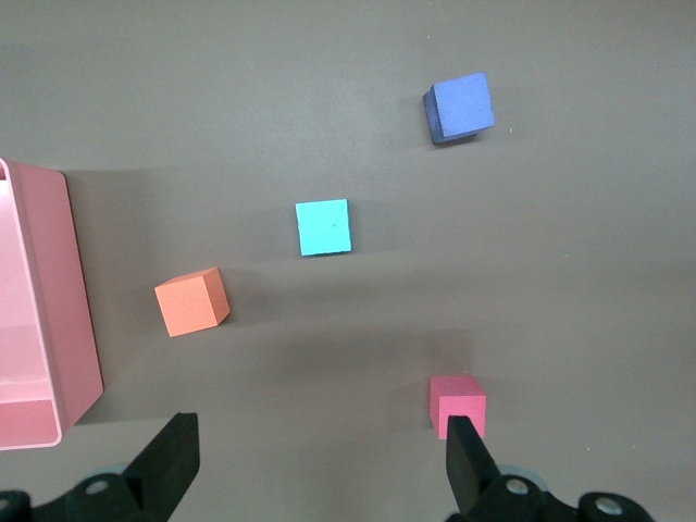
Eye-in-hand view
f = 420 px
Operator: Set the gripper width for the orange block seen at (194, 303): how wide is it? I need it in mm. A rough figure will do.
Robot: The orange block seen at (194, 303) is roughly 77 millimetres across.
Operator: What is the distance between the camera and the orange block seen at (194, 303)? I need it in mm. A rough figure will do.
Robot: The picture puts the orange block seen at (194, 303) at a depth of 492 millimetres.
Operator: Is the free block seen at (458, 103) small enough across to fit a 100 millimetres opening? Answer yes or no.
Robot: yes
